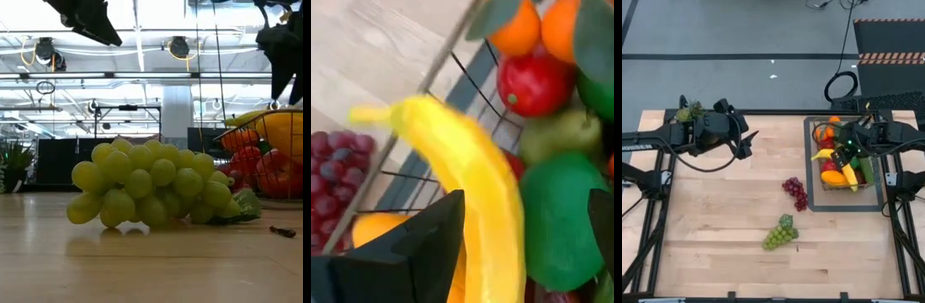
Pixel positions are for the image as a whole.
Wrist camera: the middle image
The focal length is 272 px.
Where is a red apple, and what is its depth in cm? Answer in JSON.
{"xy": [533, 83], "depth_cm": 18.7}
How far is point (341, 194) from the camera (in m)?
0.25
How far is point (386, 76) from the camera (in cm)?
29.6
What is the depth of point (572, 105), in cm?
19.9
